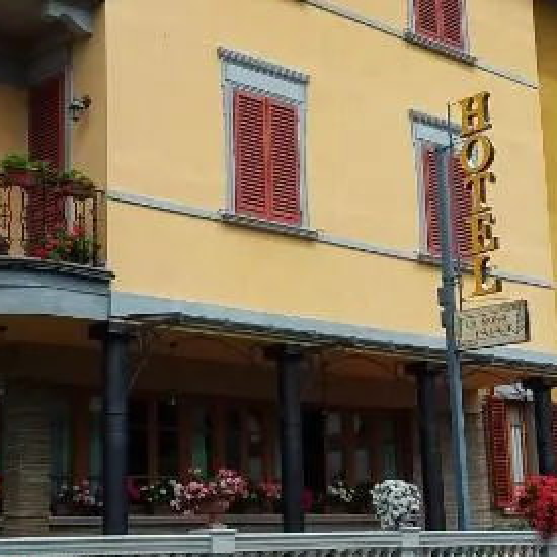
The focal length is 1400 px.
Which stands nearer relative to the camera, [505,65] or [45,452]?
[45,452]

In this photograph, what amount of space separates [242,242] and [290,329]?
1195mm

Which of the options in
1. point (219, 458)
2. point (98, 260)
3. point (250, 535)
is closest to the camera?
point (250, 535)

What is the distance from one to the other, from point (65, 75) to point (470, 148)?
221 inches

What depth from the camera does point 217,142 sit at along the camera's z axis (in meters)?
16.8

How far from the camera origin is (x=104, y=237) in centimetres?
1521

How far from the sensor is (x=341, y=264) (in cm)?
1798

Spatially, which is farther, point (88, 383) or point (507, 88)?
point (507, 88)

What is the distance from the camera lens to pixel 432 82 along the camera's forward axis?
19912 mm

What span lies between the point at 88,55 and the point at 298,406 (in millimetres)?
4748

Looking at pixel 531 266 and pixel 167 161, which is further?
pixel 531 266

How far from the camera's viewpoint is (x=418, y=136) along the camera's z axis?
19599 mm

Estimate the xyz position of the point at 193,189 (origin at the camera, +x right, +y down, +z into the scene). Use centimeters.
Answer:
(-99, -104, 1634)

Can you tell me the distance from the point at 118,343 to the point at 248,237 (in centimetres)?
250

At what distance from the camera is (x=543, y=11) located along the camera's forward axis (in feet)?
81.2

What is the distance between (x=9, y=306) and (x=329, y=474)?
22.5ft

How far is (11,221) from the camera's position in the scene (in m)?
15.2

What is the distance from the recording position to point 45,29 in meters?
16.3

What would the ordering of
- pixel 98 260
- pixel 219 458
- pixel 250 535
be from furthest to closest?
1. pixel 219 458
2. pixel 98 260
3. pixel 250 535

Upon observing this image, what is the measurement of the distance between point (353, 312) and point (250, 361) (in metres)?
1.54

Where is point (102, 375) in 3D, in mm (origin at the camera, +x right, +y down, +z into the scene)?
(-1978, 1092, 15703)

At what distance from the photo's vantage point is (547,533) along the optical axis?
15174mm

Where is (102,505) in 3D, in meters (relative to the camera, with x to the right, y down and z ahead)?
(-2.00, 2.57, 15.84)
